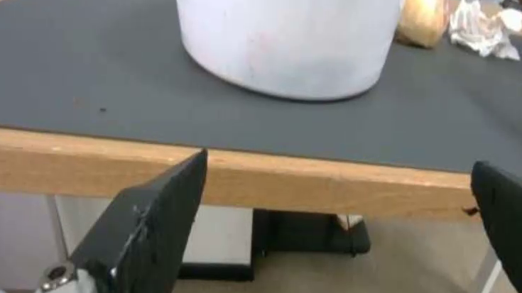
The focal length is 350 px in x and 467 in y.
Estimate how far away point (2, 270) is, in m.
0.97
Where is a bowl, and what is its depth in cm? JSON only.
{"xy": [290, 8], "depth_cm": 22.1}
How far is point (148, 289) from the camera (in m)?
0.09
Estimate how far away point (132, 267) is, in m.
0.08
